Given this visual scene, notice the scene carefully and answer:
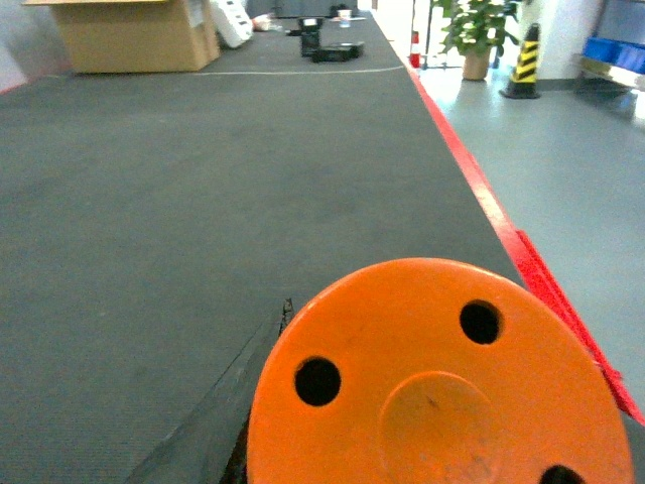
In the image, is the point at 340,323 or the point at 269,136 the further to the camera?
the point at 269,136

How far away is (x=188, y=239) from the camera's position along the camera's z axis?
1.771ft

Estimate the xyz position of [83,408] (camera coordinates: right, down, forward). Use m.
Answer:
(-0.202, 0.131, 0.334)

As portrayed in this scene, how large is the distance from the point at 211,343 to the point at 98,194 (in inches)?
16.74

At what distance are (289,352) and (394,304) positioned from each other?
0.063 ft

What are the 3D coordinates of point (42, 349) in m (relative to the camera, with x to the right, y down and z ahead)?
(-0.274, 0.095, 0.388)

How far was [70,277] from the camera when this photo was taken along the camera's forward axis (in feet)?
1.57

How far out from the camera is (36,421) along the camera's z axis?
0.33 m

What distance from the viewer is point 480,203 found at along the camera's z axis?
60.1 cm

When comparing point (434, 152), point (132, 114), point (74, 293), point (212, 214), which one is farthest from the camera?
point (132, 114)

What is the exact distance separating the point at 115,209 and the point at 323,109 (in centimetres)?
57.6

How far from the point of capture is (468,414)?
0.07 m

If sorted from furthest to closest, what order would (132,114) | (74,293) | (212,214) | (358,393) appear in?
(132,114) > (212,214) > (74,293) > (358,393)

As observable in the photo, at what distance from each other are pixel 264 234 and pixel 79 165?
46.7 cm

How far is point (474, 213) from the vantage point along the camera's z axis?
0.58m

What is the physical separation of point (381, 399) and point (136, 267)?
19.24 inches

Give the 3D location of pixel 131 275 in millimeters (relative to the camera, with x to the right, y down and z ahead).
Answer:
(-233, 29, 480)

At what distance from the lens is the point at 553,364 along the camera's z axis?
6.5 centimetres

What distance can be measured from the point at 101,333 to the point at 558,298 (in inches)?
18.49

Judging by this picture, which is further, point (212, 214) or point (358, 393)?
point (212, 214)

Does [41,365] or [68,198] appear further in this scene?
[68,198]

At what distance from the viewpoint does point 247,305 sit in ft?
1.41

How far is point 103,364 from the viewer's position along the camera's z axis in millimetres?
370
